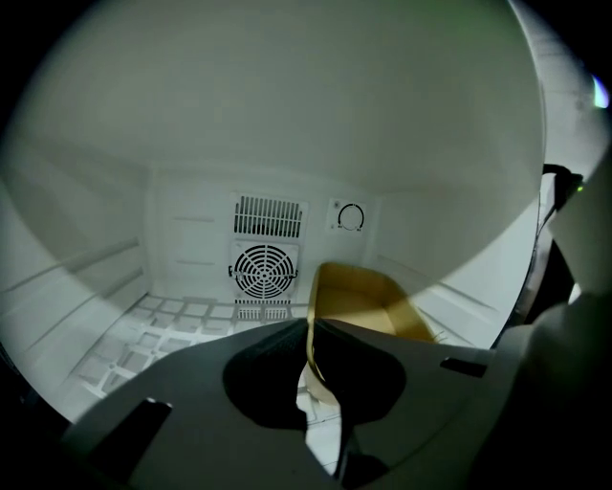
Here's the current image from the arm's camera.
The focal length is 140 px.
[INFO] real distance the dial at (349, 217) to the surface at (263, 229): 131 millimeters.
[INFO] pixel of the tan open container: (368, 307)
[INFO] distance camera to the surface at (207, 261): 179 millimeters.
[INFO] the surface at (289, 263) range from camera: 206 millimeters.
[INFO] the round fan grille at (264, 270) distance from lens: 195 millimeters.
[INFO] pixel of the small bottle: Small bottle not found.
